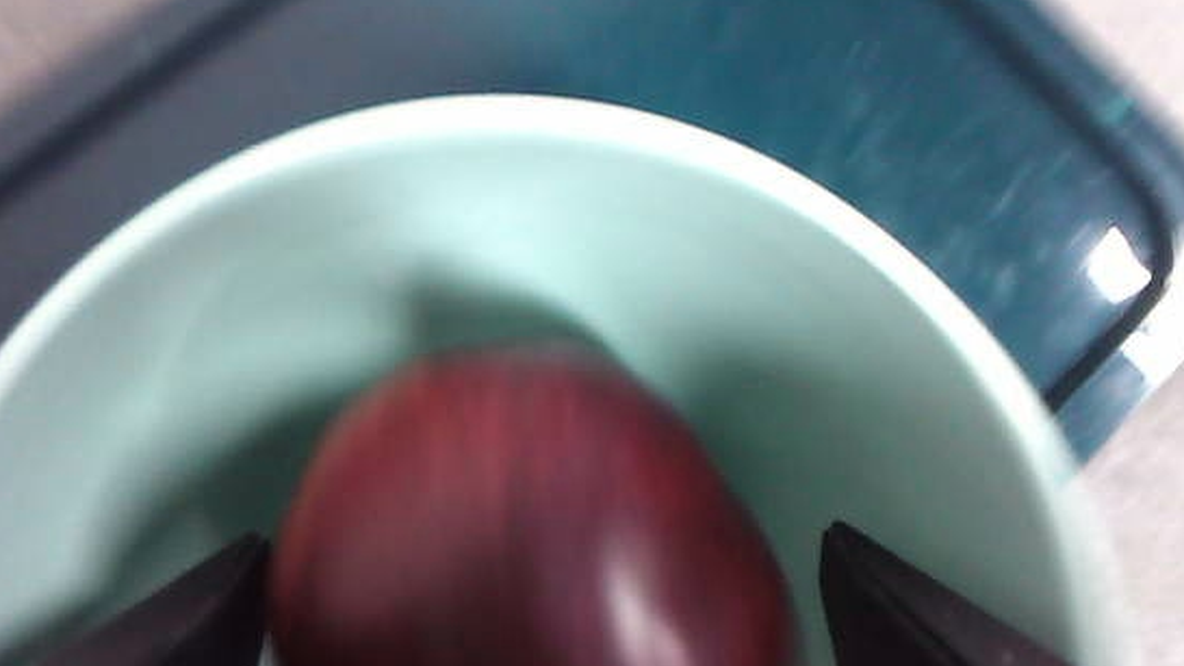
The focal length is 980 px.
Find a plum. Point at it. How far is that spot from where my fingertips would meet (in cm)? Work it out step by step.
Where the fingertips would meet: pixel (557, 556), depth ≈ 12.3 cm
Plum: pixel (534, 604), depth ≈ 9.6 cm
Ahead = object depth − fingertip depth = 9.6 − 12.3 = -2.7 cm
Right of the fingertips ≈ -0.2 cm
Down from the fingertips ≈ -0.2 cm
Total distance = √(ahead² + right² + down²) = √((-2.7)² + (-0.2)² + (-0.2)²) = 2.7 cm
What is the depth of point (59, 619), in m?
0.115
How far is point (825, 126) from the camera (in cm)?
17.6
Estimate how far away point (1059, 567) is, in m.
0.121
